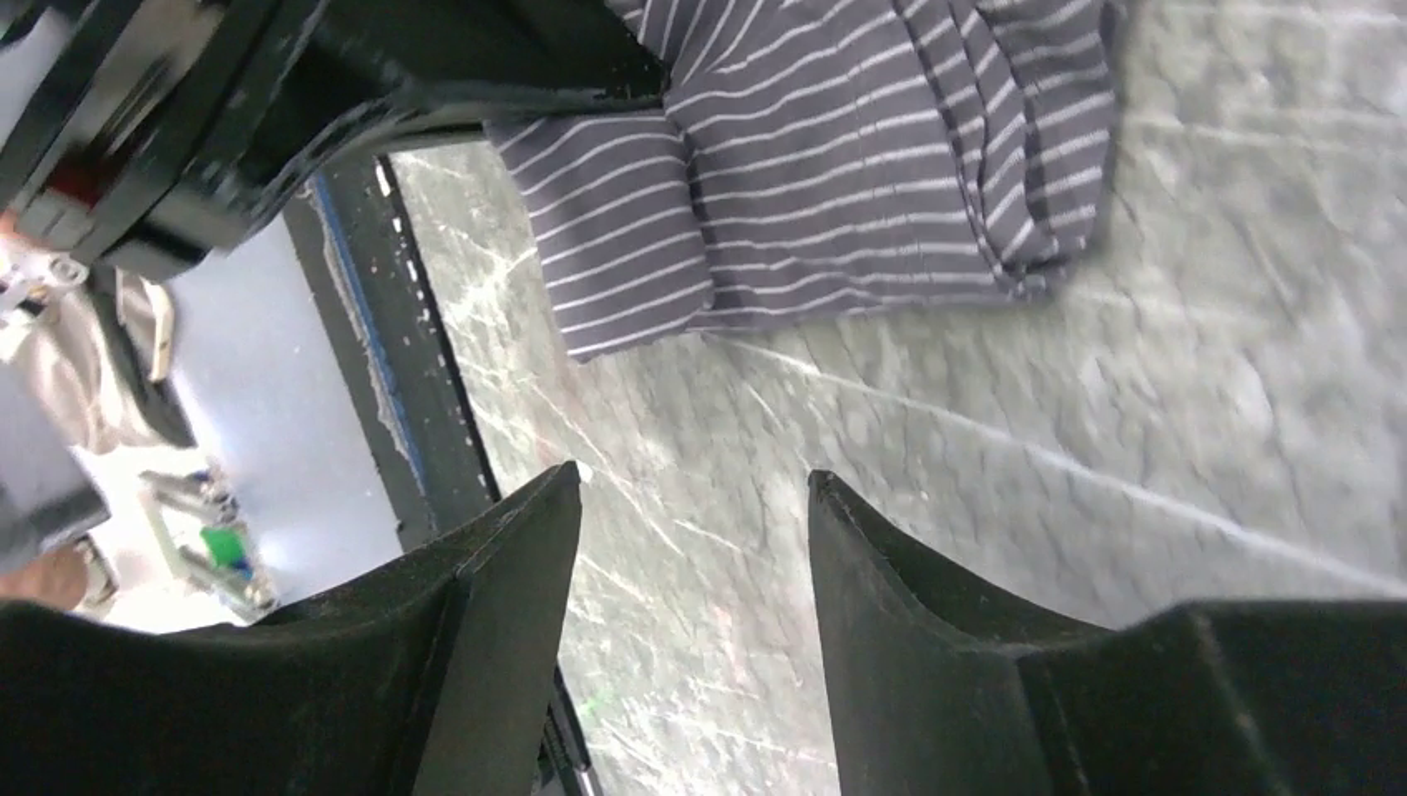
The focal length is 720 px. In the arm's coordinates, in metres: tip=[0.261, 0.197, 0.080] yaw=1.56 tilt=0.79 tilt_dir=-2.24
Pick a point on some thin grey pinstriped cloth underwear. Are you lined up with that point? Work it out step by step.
Thin grey pinstriped cloth underwear: pixel (856, 173)
Going straight down, the gripper lands at: (853, 383)
Gap right in the picture ≈ 0.003 m
Gap up in the picture ≈ 0.057 m
Picture right, in the arm's axes = (cos(yaw), sin(yaw)) = (cos(1.56), sin(1.56)) = (0.011, 1.000)
Picture up, in the arm's axes = (-sin(yaw), cos(yaw)) = (-1.000, 0.011)
Move = gap right × picture right + gap up × picture up = 0.003 × (0.011, 1.000) + 0.057 × (-1.000, 0.011) = (-0.057, 0.004) m
Goal = tip + move = (0.261, 0.197) + (-0.057, 0.004) = (0.204, 0.201) m
Distance to move = √((-0.057)² + 0.004²) = 0.057 m
Lined up (within 0.02 m)? 0.057 ≥ 0.02, so no
